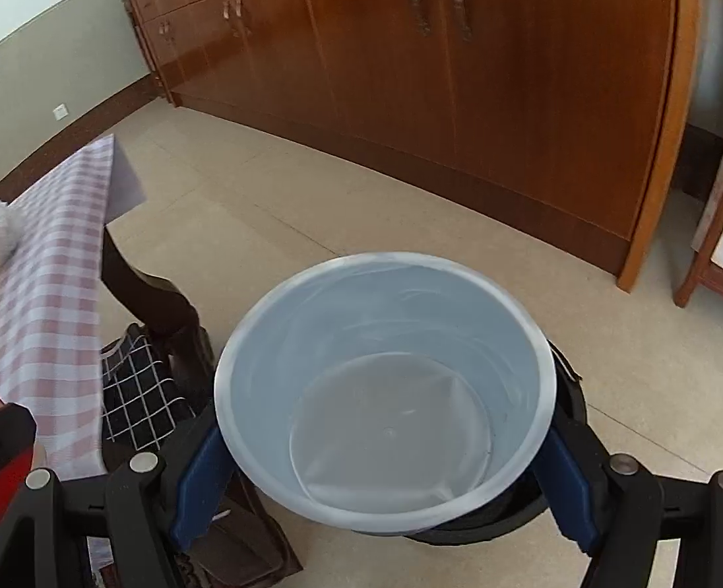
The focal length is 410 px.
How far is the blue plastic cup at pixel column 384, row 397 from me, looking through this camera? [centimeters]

roughly 13.6 cm

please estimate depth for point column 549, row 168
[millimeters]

roughly 632 mm

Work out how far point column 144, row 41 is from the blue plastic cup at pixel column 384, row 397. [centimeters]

roughly 260.4 cm

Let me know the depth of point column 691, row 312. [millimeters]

roughly 578 mm

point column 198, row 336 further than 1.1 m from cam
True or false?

false

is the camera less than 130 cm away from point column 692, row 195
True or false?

true

